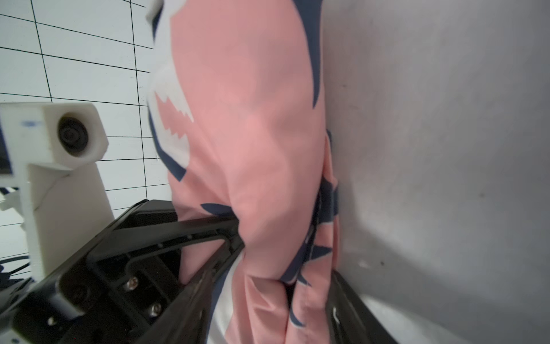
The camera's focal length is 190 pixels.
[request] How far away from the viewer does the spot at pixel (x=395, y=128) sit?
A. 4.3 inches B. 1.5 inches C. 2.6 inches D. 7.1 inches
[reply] C
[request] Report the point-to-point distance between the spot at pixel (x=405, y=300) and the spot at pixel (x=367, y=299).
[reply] 0.7 inches.
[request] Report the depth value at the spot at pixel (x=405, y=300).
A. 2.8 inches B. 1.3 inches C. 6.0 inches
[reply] A
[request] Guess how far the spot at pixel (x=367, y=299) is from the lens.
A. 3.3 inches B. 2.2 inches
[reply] A
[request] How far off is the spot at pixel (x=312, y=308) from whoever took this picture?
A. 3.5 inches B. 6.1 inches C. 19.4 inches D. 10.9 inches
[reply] A
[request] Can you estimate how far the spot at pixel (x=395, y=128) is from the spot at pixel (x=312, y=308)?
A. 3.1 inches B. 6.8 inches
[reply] A
